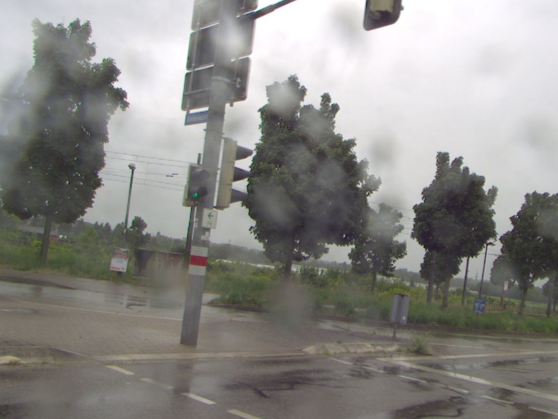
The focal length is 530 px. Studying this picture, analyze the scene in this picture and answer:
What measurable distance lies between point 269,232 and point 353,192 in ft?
12.4

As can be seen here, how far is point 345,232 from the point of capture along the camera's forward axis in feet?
74.9

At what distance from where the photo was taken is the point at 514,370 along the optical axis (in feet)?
35.8

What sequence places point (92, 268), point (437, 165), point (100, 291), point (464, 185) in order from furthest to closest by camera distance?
point (437, 165)
point (464, 185)
point (92, 268)
point (100, 291)

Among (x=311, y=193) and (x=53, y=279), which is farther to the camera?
(x=311, y=193)

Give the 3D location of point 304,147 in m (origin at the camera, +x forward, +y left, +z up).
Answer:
(25.32, -1.25, 2.78)

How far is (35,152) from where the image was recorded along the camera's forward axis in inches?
822

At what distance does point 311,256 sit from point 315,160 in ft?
75.5

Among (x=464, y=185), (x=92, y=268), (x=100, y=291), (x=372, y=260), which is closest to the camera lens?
(x=100, y=291)

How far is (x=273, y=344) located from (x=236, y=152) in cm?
354

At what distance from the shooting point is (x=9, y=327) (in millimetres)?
8296

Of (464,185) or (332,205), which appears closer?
(332,205)

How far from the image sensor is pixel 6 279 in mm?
17453

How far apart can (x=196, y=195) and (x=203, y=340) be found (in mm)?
2443

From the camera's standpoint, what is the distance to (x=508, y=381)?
9.21m

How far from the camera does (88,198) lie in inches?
887

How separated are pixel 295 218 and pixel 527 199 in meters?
22.3

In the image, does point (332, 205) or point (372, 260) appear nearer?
point (332, 205)

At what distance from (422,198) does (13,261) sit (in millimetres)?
20558

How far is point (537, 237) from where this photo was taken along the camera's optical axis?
3540cm

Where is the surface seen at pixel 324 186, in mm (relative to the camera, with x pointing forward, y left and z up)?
(21122, -1879, 858)

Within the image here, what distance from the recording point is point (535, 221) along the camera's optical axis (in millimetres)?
35833

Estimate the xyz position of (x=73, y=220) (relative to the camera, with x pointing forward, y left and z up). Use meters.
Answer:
(22.28, 8.20, -0.49)
